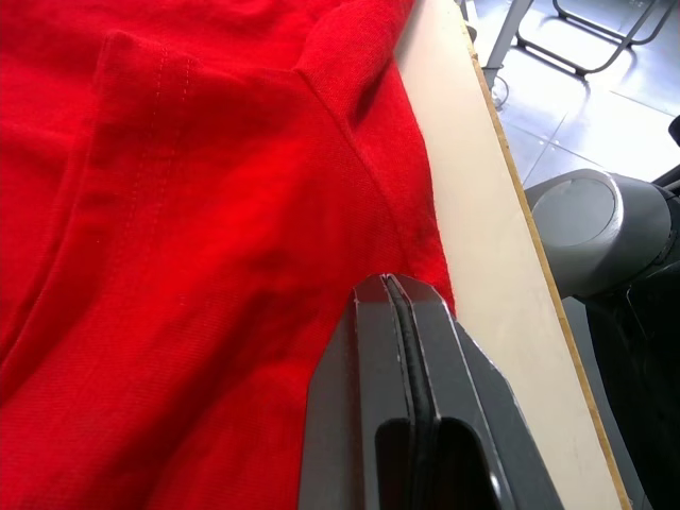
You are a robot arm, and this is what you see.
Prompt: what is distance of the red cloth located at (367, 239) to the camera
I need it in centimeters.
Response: ~10.4 cm

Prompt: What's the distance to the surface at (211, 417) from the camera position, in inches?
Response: ~3.3 in

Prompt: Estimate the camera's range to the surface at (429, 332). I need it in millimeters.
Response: ~69 mm

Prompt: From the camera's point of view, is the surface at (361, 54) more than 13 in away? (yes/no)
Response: No

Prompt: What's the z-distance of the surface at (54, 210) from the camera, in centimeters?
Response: ~9.6 cm

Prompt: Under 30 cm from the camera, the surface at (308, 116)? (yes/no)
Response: Yes

